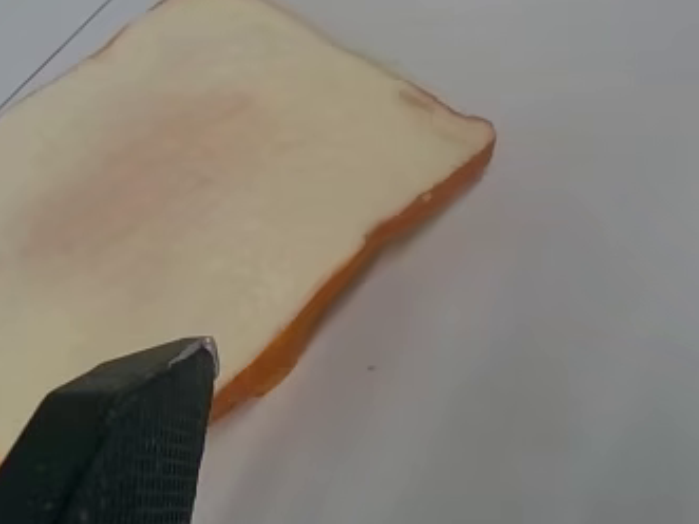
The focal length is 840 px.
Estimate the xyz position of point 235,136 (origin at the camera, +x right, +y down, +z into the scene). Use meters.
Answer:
(-0.031, -0.035, 0.240)

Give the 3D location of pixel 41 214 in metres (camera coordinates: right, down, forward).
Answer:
(-0.083, -0.013, 0.237)

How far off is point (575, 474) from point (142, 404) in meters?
0.126

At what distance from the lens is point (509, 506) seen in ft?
0.593

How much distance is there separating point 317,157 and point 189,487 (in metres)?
0.145

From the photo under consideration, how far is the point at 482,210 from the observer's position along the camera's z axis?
8.86 inches

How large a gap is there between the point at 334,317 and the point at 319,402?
0.024m

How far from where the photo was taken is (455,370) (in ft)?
0.662

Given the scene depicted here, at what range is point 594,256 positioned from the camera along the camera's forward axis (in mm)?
209

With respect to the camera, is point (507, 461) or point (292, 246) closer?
point (507, 461)

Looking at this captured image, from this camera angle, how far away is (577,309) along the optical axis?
7.95 inches

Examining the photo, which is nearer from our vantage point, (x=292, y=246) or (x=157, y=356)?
(x=157, y=356)

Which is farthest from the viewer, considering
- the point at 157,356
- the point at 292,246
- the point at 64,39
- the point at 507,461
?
the point at 64,39

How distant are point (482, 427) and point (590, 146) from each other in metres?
0.087

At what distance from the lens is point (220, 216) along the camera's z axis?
0.225m

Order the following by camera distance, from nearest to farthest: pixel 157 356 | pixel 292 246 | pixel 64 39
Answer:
pixel 157 356 < pixel 292 246 < pixel 64 39

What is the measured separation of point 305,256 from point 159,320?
3.9cm

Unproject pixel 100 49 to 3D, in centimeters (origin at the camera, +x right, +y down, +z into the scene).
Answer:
(-7.8, -6.7, 27.4)

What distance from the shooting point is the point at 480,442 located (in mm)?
190

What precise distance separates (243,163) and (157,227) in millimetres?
29

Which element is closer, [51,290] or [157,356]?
[157,356]

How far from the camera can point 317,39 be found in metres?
0.257

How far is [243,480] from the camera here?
197 mm
